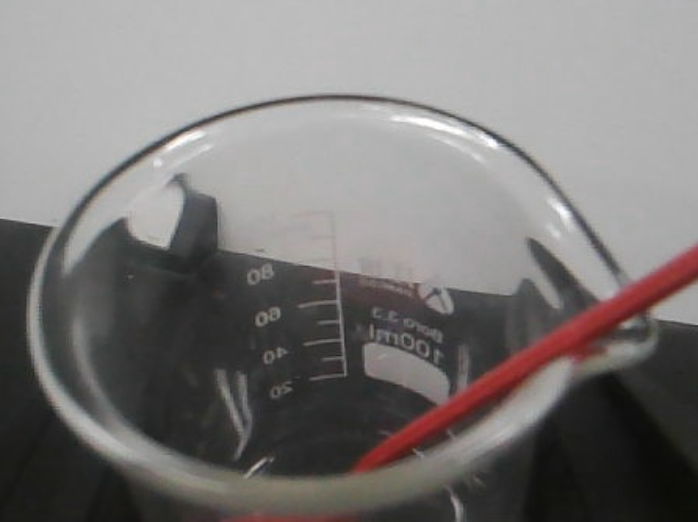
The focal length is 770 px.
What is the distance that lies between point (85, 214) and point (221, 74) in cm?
74.9

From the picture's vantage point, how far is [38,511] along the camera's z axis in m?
0.084

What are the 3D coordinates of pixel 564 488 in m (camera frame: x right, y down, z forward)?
(0.025, 0.027, 0.095)

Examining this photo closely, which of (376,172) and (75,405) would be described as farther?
(376,172)

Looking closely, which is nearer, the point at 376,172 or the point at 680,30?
the point at 376,172

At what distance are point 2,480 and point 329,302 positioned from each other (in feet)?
0.219

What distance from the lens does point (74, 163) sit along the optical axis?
909 mm

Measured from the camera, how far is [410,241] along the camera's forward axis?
0.131 meters

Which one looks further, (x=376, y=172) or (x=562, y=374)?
(x=376, y=172)

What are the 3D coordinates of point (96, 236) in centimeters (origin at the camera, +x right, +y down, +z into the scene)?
(-3.5, -0.3, 10.8)

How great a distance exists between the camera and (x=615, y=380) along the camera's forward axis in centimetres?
10.2

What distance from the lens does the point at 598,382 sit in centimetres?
10.3

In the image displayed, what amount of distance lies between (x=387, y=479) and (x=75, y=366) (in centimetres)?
4.0

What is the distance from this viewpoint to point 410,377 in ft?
0.464

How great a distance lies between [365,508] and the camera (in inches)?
3.04

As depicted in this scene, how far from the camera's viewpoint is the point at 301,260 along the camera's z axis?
0.141 m

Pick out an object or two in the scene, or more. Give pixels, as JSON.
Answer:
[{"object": "beaker", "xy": [305, 316]}]
